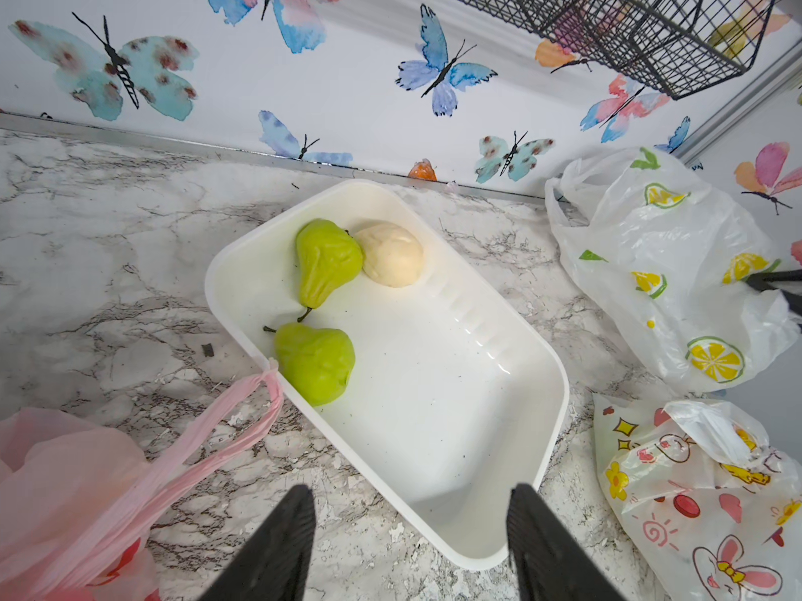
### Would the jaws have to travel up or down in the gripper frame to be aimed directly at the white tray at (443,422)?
To aim directly at the white tray at (443,422), the end effector must shift, in its own frame, down.

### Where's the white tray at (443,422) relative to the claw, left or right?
The side of the gripper that the white tray is on is the right.

